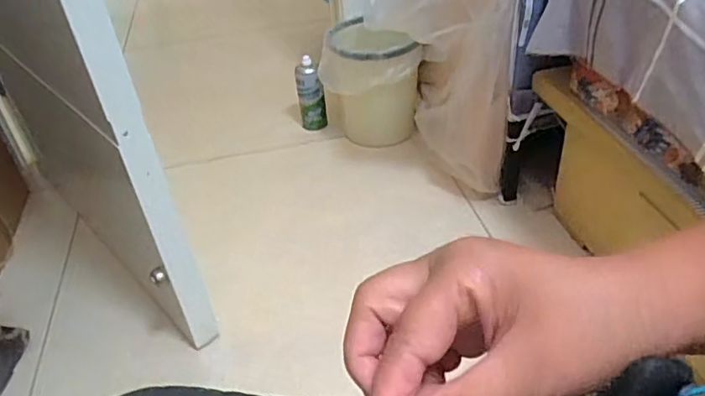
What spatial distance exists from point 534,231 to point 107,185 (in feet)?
2.789

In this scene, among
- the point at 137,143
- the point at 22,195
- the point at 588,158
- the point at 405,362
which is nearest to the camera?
the point at 405,362

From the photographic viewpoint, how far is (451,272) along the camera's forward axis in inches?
8.59

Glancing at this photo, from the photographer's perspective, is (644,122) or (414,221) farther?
(414,221)

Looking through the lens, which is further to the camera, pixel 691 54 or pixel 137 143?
pixel 137 143

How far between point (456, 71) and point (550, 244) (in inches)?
15.03

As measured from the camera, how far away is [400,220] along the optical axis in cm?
113.6

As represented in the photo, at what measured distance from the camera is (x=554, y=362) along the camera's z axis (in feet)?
0.679

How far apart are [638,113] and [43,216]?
1.151 meters

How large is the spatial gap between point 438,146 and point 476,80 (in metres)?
0.188

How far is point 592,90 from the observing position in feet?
2.702

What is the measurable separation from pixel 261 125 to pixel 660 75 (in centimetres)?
90.5

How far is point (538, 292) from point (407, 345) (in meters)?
0.053

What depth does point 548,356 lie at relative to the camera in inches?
8.15

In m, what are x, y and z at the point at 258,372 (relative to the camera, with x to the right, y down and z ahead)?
(-0.151, 0.279, 0.920)

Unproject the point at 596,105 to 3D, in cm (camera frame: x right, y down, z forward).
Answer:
(34.8, -13.2, 82.1)

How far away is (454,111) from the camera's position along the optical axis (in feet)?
3.394

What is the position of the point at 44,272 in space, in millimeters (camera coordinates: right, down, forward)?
(-615, 149, 1150)

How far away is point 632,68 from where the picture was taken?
695mm

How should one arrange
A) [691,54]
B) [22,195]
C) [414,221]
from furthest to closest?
[22,195] → [414,221] → [691,54]

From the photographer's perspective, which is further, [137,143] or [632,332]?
[137,143]

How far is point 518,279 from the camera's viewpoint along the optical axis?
216 mm

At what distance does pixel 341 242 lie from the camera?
3.656ft
